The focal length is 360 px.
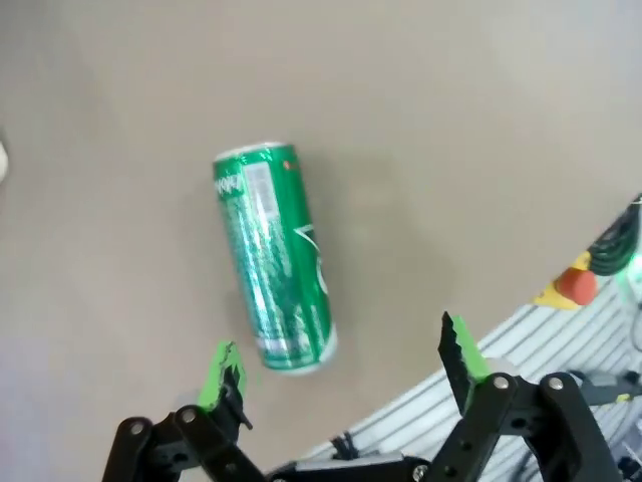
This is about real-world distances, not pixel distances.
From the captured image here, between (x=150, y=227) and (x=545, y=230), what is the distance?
304mm

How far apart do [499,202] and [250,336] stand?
0.692 ft

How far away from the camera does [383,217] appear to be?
24.9 centimetres

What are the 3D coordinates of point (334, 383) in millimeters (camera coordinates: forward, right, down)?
(264, 9, 103)

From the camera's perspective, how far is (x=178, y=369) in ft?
0.839

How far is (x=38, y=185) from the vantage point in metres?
0.228

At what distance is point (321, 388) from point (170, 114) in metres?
0.229

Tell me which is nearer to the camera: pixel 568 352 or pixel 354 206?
pixel 354 206

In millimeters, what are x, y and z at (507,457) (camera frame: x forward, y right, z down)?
(443, 283, 322)

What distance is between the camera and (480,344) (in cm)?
41.3

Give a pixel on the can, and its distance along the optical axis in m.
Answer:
(276, 257), 0.199 m

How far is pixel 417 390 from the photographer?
0.420 meters

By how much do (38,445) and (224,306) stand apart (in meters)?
0.291

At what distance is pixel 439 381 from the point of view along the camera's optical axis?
0.419 metres

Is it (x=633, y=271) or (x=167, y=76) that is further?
(x=633, y=271)

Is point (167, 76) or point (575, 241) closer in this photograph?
point (167, 76)

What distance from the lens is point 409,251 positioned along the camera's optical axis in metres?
0.254

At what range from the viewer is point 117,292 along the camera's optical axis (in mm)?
245
